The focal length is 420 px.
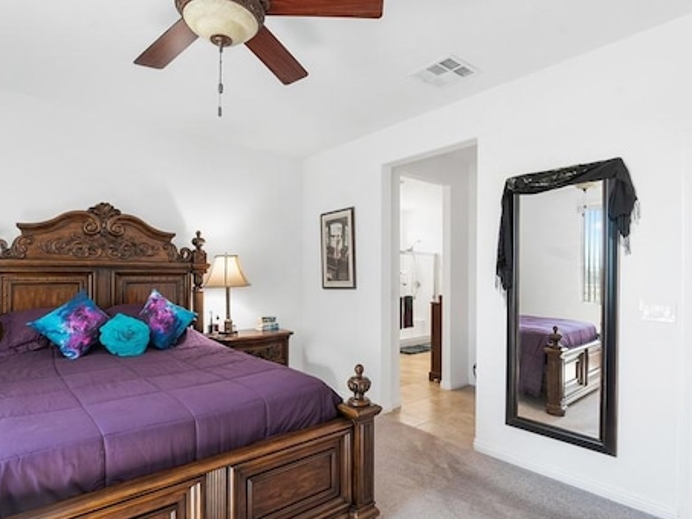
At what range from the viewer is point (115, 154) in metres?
3.68

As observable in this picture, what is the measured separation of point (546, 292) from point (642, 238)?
0.66 metres

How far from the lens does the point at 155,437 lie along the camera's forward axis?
5.12 feet

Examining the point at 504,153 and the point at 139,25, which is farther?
the point at 504,153

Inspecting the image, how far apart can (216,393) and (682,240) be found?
100 inches

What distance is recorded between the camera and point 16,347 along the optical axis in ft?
8.93

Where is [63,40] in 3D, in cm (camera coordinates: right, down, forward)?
(-168, -130, 251)

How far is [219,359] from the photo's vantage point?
260 cm

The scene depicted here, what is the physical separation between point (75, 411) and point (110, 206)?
7.69 feet

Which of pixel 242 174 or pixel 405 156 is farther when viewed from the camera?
pixel 242 174

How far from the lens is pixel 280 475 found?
185 cm

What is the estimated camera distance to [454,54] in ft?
8.80

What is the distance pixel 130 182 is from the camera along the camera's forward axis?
3754 millimetres

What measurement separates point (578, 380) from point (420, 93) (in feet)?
7.61

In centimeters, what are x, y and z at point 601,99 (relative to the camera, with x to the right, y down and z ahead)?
(155, -97, 261)

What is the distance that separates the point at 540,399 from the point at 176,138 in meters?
3.84

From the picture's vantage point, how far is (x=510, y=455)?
2.95 m

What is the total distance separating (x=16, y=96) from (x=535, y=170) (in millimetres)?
3906

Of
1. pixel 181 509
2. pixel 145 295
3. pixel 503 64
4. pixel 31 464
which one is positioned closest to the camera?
pixel 31 464

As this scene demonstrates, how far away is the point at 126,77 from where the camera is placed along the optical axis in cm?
297

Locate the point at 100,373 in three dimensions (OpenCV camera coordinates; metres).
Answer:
(-1.34, 0.62, 2.21)

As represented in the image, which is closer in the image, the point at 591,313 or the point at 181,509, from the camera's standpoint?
the point at 181,509

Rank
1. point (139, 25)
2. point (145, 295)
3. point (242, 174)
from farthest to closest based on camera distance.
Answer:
point (242, 174), point (145, 295), point (139, 25)
